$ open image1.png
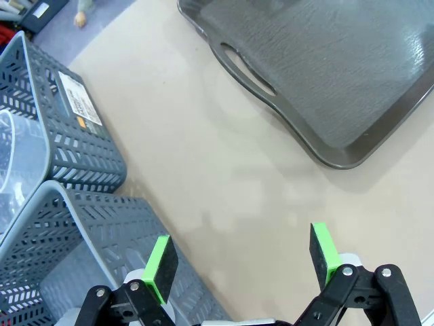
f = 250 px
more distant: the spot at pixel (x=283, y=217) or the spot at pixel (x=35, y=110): the spot at pixel (x=35, y=110)
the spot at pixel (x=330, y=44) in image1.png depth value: 233 millimeters
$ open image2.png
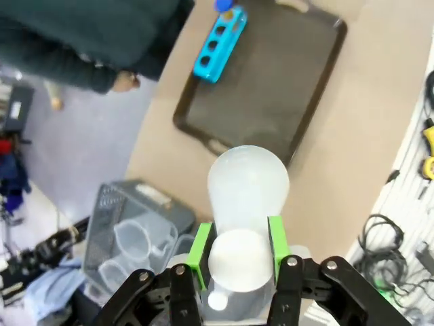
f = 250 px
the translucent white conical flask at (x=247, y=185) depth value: 190 millimeters
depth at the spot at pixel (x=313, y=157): 507 millimeters
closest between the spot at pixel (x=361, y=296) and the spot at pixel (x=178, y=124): the spot at pixel (x=361, y=296)
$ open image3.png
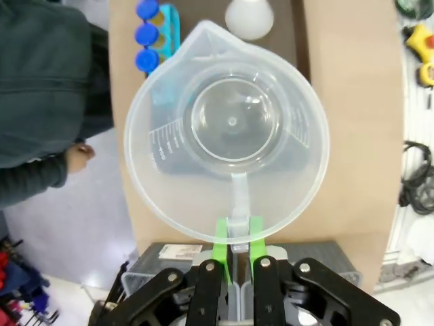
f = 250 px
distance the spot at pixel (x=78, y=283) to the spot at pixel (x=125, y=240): 909 millimeters
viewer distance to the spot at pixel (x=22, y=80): 299 millimeters
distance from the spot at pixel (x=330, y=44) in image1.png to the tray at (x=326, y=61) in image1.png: 24 millimeters
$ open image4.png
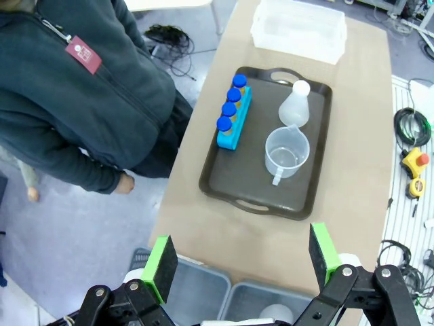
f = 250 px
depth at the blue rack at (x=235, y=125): 608 millimeters
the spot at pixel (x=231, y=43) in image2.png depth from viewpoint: 506 millimeters
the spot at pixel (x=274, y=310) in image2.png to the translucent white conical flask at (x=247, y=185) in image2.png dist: 122 millimeters
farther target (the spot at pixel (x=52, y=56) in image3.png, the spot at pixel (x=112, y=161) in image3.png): the spot at pixel (x=112, y=161) in image3.png
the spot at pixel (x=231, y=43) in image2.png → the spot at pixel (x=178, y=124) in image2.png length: 222 millimeters
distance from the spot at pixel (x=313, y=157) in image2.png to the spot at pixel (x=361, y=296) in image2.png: 464 millimeters
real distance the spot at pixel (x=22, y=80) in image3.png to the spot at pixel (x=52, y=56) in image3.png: 76 millimeters
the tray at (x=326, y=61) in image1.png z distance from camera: 233 millimeters
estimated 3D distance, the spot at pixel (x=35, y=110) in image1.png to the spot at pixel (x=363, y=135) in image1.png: 459 millimeters
